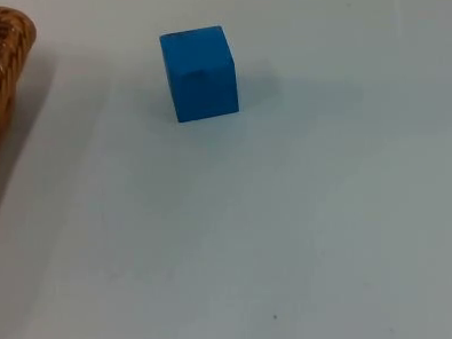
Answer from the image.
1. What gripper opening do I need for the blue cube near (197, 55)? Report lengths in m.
0.050 m.
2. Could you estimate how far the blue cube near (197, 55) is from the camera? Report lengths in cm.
53.7 cm.
